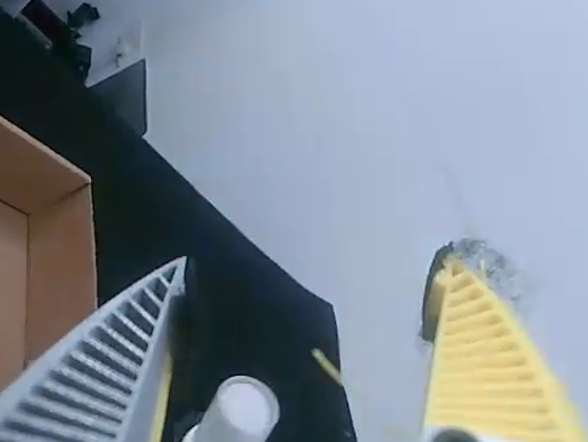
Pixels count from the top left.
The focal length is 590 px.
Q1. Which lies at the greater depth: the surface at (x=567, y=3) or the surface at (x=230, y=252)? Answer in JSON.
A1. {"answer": "surface at (x=567, y=3)"}

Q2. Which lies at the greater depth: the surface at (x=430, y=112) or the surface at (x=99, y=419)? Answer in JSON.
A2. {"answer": "surface at (x=430, y=112)"}

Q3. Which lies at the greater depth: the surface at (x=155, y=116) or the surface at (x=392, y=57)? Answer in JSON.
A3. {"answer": "surface at (x=155, y=116)"}

